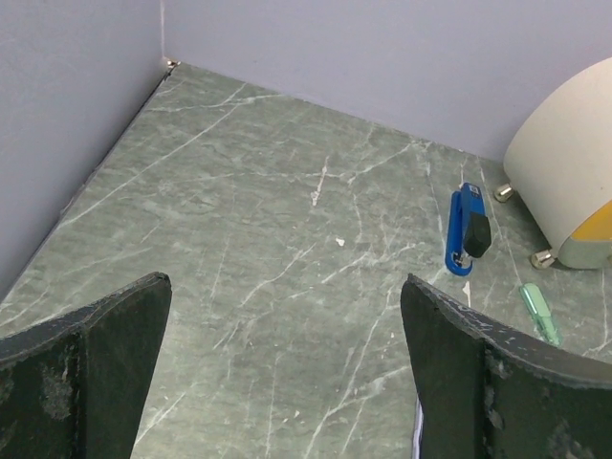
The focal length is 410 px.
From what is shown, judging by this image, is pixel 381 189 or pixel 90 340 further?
pixel 381 189

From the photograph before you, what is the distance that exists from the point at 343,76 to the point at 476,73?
201mm

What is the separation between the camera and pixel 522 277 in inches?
22.72

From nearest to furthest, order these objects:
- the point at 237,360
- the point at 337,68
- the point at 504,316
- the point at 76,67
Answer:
the point at 237,360, the point at 76,67, the point at 504,316, the point at 337,68

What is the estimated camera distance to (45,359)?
76 mm

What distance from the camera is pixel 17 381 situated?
0.068 meters

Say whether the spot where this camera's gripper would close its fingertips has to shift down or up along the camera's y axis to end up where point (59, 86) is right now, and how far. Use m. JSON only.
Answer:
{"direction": "up", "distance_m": 0.173}

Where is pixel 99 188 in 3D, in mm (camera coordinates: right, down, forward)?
(-255, -50, 507)

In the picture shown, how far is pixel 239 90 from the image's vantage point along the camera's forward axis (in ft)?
2.230

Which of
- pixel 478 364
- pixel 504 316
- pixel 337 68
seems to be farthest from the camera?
pixel 337 68

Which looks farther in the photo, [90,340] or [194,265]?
[194,265]

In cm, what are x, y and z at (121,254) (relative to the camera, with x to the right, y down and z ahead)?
(-20.8, 2.9, 46.2)

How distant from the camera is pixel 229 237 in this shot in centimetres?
50.8

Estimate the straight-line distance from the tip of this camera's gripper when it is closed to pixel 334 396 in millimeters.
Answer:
315

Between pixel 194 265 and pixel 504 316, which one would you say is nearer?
pixel 194 265

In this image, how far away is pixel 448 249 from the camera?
57.4 centimetres

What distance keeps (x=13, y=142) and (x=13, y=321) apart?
17.4 centimetres

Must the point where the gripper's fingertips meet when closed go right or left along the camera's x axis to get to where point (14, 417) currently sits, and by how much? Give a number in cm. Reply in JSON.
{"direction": "left", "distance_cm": 4.1}

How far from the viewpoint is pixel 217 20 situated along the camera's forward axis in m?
0.637

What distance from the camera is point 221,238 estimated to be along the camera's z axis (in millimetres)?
504

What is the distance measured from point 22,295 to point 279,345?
26.8cm

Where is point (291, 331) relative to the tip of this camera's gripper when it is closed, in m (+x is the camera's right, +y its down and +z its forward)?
(-0.008, 0.094, 0.305)

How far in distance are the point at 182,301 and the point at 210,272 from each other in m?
0.048

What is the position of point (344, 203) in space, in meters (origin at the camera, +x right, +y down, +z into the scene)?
(0.055, -0.037, 0.584)

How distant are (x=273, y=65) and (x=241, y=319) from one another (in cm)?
43.2

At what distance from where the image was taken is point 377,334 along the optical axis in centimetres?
47.5

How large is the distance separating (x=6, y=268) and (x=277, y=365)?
0.305 m
